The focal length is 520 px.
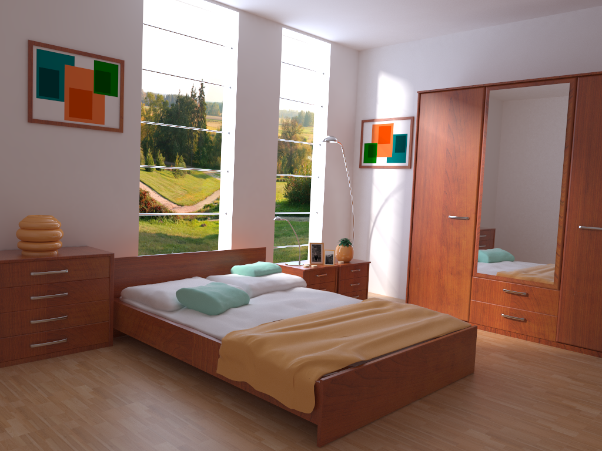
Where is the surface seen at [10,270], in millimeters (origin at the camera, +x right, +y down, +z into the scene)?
(-1652, 256, 2968)

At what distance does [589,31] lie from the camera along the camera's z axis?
407 centimetres

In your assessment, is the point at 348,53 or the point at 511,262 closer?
the point at 511,262

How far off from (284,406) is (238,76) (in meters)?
3.04

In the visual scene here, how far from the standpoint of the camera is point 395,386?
2.61 meters

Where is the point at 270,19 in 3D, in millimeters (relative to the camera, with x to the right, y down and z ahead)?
(-277, -1855, 4681)

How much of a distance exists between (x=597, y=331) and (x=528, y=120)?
161 centimetres

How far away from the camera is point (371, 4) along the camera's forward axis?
4196 millimetres

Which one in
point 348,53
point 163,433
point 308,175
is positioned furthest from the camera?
point 308,175

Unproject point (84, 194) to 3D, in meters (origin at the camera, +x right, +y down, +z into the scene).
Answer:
(-1.51, -0.22, 3.64)

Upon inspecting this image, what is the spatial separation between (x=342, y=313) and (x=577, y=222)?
189cm

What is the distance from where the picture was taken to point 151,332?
318cm

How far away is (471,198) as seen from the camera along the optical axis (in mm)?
4295

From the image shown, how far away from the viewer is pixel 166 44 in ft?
20.5

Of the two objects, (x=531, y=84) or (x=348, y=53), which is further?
(x=348, y=53)

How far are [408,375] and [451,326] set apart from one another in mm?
569

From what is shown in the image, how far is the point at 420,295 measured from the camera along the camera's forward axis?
15.3ft

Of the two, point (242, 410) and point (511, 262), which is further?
point (511, 262)

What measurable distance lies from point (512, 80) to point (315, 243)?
7.26 ft

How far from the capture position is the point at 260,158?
187 inches

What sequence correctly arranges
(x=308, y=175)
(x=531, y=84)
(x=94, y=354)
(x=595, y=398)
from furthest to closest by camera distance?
(x=308, y=175)
(x=531, y=84)
(x=94, y=354)
(x=595, y=398)

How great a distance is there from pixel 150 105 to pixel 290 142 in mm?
1954

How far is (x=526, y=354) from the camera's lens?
3.66 m
